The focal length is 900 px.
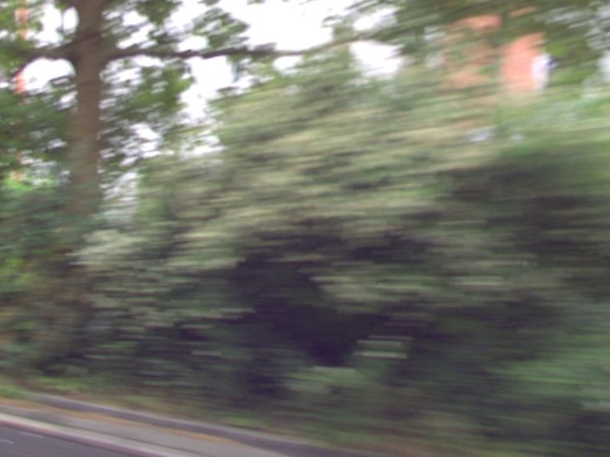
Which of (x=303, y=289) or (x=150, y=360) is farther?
(x=150, y=360)

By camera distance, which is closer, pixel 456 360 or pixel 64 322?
pixel 456 360

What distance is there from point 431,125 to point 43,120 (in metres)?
6.40

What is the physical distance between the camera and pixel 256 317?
668 cm

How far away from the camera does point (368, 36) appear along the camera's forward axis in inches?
247

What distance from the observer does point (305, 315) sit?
665cm

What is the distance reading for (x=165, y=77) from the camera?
1355 centimetres

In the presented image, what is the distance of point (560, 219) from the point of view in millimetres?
5717

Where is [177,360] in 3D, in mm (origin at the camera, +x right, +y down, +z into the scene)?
(-1053, 1070, 7484)

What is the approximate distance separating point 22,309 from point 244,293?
3318 millimetres

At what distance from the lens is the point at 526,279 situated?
5453mm

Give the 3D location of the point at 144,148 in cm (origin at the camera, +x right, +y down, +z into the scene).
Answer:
(-255, -124, 1430)

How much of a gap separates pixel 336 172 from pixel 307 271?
0.81 m

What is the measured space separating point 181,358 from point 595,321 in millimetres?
3385

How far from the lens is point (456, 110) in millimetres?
5451

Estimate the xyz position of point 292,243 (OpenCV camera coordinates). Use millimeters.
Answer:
(-78, 99, 6021)

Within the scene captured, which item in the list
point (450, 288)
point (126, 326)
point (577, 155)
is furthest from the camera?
point (126, 326)

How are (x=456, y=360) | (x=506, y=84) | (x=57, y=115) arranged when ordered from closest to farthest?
(x=506, y=84), (x=456, y=360), (x=57, y=115)

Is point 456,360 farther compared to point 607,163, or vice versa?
point 456,360

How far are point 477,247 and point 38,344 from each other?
4.55 metres

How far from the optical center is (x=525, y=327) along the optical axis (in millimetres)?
5919

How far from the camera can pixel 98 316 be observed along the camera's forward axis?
795cm

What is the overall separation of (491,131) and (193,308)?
8.81ft
